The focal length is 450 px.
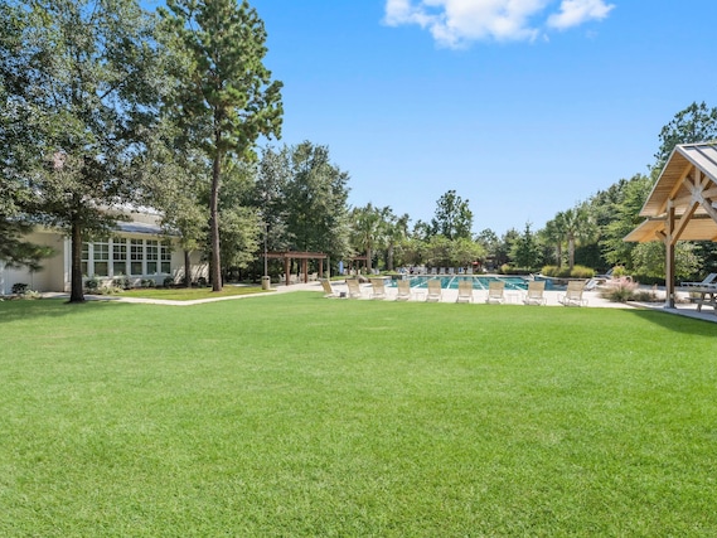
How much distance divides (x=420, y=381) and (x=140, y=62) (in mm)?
16705

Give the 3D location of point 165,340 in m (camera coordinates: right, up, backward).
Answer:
(-3.93, -1.47, -9.08)

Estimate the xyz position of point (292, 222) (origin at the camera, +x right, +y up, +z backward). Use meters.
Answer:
(-5.95, 4.23, -40.43)

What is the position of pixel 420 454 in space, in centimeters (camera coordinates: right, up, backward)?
(51, -153, -368)

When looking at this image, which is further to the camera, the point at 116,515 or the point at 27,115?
the point at 27,115

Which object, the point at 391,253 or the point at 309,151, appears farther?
the point at 391,253

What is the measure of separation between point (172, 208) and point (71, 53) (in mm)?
6298

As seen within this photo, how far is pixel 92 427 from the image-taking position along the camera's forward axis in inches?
169

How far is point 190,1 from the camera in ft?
72.6

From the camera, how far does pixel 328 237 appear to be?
4097cm

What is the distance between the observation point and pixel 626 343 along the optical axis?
843cm

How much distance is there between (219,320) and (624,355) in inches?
377

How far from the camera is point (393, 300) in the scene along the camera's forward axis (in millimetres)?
18439

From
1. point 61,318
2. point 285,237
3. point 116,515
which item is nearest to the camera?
point 116,515

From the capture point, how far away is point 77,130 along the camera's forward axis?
14215 mm

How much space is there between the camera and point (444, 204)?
72.5 m

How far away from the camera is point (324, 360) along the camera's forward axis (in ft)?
23.2

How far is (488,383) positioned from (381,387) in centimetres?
138

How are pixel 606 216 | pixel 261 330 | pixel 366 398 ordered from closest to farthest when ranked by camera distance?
pixel 366 398 < pixel 261 330 < pixel 606 216

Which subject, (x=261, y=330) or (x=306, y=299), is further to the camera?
(x=306, y=299)

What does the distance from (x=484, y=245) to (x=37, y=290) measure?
2538 inches

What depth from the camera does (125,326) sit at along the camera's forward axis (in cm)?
1113

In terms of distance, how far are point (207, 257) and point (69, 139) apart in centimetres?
1759
